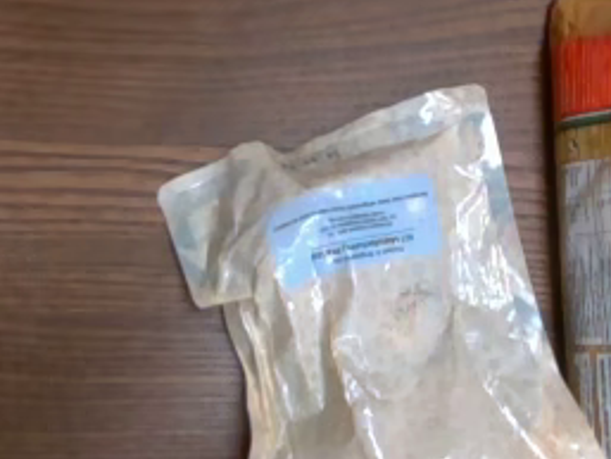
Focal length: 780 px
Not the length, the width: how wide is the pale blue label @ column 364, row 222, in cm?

approx. 3.2 centimetres

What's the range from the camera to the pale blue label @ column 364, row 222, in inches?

approx. 12.3 inches

